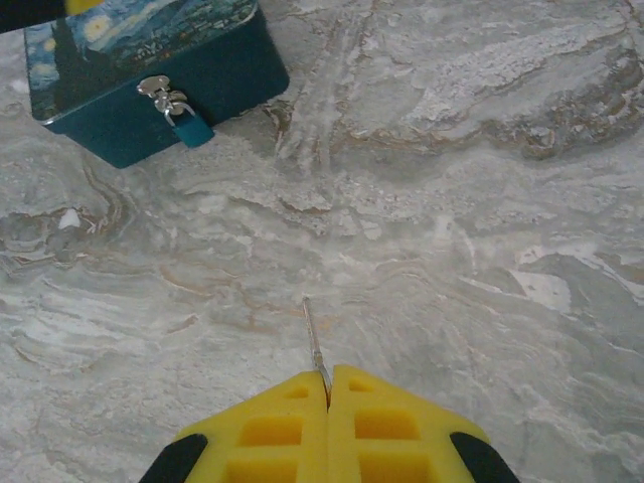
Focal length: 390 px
Should the operator aim the camera further right or left to push the box at (211, 49) out of the frame sooner? Format: JSON
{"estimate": "right"}
If a printed copy of the photo were rotated by 180 degrees once, where would the padlock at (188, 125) be, right or left? Format: JSON
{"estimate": "right"}
